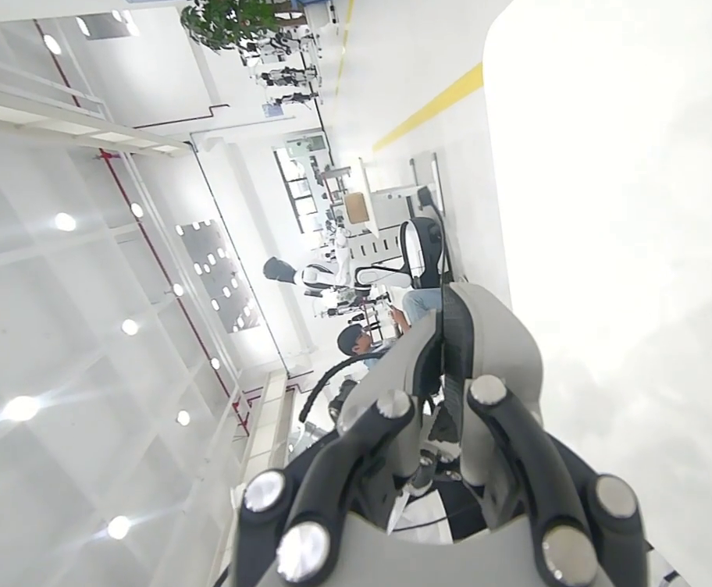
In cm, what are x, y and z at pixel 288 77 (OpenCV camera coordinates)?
(-95.8, -344.8, 615.7)

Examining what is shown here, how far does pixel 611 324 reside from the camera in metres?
0.300

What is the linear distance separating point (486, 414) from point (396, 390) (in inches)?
0.93

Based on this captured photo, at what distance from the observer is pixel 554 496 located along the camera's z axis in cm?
5.6

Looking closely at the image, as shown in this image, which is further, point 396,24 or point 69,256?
point 69,256

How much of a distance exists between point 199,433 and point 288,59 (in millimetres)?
6003

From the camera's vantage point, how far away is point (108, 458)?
486.0 centimetres

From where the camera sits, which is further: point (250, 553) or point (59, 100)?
point (59, 100)

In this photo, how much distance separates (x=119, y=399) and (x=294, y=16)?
5430 mm

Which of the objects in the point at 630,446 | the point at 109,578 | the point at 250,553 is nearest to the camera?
the point at 250,553

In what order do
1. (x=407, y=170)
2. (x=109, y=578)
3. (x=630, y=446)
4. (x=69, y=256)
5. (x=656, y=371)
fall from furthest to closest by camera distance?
(x=69, y=256), (x=109, y=578), (x=407, y=170), (x=630, y=446), (x=656, y=371)

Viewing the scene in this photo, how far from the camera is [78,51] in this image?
20.717 feet

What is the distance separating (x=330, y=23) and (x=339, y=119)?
4.826ft

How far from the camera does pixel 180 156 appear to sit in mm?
6981

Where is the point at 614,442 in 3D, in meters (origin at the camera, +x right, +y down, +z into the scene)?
(0.296, 0.172, 0.333)

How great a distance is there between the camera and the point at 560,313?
15.38 inches

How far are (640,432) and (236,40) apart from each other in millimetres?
6183

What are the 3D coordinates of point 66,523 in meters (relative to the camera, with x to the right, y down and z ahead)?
(-2.832, 2.376, 4.306)

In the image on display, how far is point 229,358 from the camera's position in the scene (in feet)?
23.697

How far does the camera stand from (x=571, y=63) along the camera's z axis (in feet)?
0.926

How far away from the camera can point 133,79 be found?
6.480 m

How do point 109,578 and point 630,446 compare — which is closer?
point 630,446

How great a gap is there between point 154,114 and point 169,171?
85.4 cm
